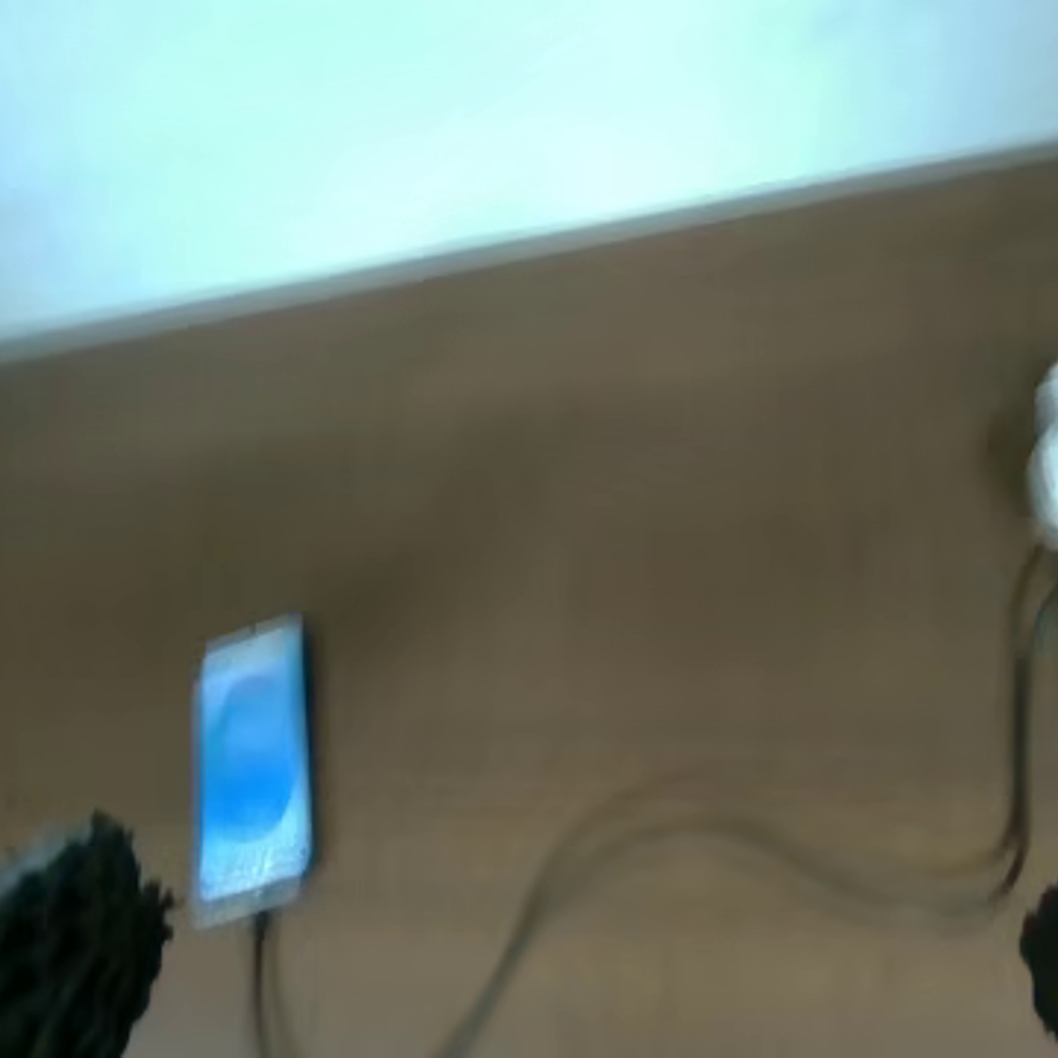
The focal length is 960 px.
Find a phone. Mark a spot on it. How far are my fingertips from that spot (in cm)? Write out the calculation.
Where the fingertips would meet: at (600, 876), depth ≈ 9.5 cm
Phone: at (254, 824), depth ≈ 55.0 cm
Forward = object depth - fingertip depth = 55.0 - 9.5 = 45.5 cm
Right of the fingertips ≈ -20.2 cm
Down from the fingertips ≈ 13.8 cm
Total distance = √(forward² + right² + down²) = √(45.5² + (-20.2)² + 13.8²) = 51.7 cm
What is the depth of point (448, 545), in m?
0.61
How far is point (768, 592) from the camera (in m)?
0.53
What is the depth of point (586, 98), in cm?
60.9
